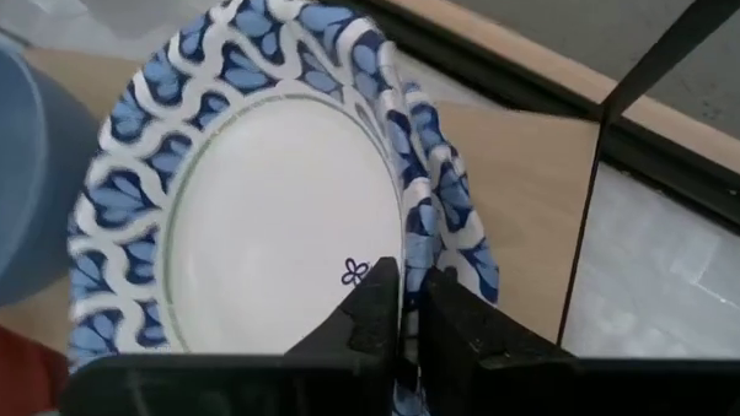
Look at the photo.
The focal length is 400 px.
distance camera to pixel (0, 166) = 23.0 cm
foreground pick, pixel (432, 135) vs pixel (105, 96) = pixel (432, 135)
Distance (pixel (105, 96), pixel (127, 334)) = 19.9 cm
deeper object, pixel (237, 399) vs pixel (695, 189) = pixel (695, 189)
pixel (127, 334) observed depth = 16.8 cm
distance from pixel (432, 135) to pixel (237, 399) = 8.7 cm
pixel (135, 328) / pixel (0, 166) distance = 15.1 cm
